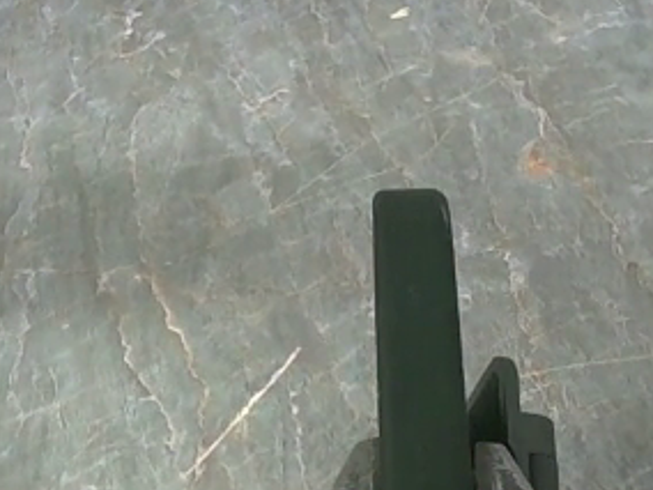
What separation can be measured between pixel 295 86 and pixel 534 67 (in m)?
0.118

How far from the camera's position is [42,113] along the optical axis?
1.613 ft

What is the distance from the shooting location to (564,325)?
350 millimetres

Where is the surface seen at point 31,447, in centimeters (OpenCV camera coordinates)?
(-11.8, 8.2, 37.3)

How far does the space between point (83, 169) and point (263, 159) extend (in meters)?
0.090

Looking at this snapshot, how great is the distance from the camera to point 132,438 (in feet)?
1.195

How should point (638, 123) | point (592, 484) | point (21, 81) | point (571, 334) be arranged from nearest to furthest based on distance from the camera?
point (592, 484) → point (571, 334) → point (638, 123) → point (21, 81)

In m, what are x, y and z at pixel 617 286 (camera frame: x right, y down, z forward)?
(0.118, 0.016, 0.355)

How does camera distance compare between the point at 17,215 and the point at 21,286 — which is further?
the point at 17,215

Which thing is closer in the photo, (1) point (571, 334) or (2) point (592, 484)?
(2) point (592, 484)

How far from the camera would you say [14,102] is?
0.502m

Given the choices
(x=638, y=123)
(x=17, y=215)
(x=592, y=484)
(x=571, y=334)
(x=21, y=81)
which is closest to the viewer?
(x=592, y=484)

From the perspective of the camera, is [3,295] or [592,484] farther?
[3,295]

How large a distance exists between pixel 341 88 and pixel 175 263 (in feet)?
0.396

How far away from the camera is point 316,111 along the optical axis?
451 mm

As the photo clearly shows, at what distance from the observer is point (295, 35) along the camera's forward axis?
0.487 m

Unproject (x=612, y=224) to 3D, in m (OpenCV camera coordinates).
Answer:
(0.121, -0.009, 0.373)

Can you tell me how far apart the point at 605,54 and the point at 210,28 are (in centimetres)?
20.9

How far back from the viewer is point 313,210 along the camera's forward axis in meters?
0.414

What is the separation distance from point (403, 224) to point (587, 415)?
0.720 feet

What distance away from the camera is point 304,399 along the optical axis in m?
0.357

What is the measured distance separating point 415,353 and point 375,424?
228 millimetres

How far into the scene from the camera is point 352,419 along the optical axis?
1.136 feet
